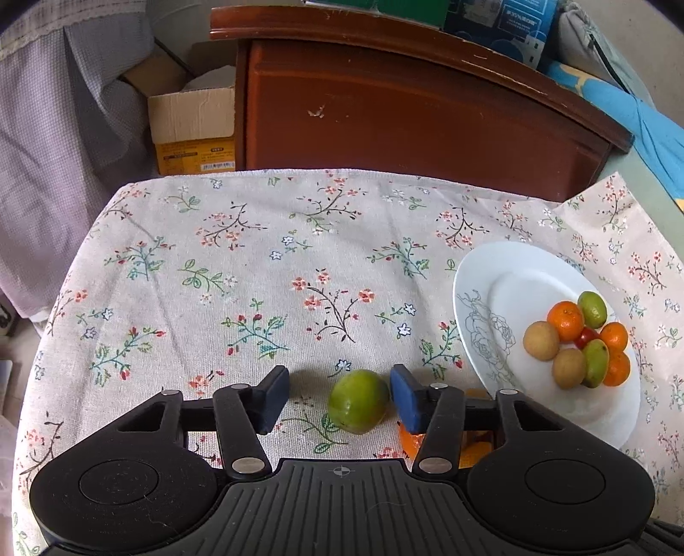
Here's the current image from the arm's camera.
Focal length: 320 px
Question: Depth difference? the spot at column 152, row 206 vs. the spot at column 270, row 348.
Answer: 2 inches

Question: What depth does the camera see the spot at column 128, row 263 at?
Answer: 8 inches

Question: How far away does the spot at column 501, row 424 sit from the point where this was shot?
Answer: 3 inches

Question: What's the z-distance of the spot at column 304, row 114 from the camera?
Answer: 10 inches

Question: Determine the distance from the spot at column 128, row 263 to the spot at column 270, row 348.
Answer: 5 inches

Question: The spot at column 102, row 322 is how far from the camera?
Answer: 7 inches

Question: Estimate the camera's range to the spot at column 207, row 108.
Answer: 13 inches

